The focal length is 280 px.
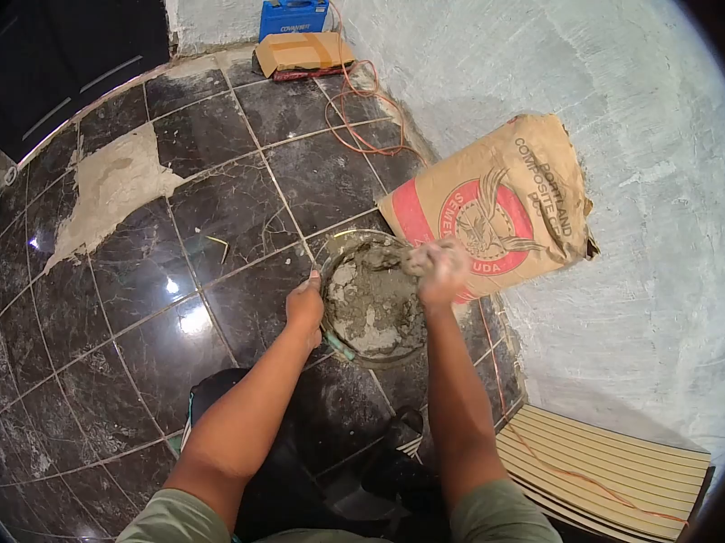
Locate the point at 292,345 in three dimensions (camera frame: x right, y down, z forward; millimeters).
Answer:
(-101, 109, 392)

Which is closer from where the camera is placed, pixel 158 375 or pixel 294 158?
pixel 158 375

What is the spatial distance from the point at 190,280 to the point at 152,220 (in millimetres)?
218

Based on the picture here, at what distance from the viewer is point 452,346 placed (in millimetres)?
409

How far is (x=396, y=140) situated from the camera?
3.006 ft

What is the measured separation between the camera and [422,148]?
0.925 metres

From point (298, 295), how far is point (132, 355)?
0.534 m

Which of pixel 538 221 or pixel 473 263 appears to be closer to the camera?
pixel 538 221

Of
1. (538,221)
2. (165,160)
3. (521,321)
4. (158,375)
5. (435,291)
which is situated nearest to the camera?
(435,291)

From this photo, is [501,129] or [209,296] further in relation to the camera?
[209,296]

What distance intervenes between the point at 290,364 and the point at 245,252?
41.0cm

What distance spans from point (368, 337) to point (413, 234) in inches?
11.56

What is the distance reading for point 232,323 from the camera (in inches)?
25.42

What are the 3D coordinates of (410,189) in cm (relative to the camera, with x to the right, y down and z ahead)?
(12.6, -21.4, 70.2)

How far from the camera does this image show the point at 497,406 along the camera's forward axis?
910mm

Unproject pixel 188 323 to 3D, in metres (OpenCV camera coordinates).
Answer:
(-0.442, 0.132, 0.603)

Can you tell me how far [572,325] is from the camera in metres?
0.683

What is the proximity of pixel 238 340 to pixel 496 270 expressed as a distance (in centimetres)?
65.7

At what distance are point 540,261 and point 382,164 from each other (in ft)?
1.880

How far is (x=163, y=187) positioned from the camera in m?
0.623

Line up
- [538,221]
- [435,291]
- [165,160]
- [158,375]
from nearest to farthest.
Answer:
[435,291] → [538,221] → [158,375] → [165,160]

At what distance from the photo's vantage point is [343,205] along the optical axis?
0.801 meters

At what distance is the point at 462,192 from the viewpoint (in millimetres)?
580
